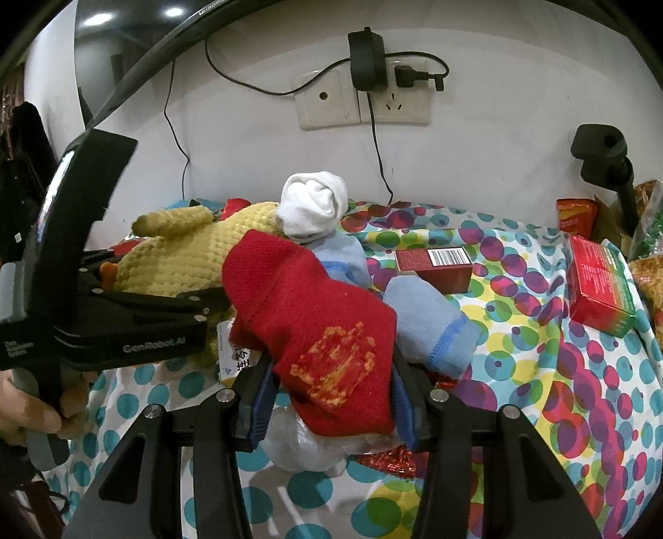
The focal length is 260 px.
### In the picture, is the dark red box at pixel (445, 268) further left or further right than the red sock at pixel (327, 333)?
right

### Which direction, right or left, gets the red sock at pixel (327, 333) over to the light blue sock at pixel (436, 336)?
right

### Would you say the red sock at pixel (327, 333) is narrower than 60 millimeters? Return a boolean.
true

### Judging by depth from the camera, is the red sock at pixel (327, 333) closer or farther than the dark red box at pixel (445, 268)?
closer

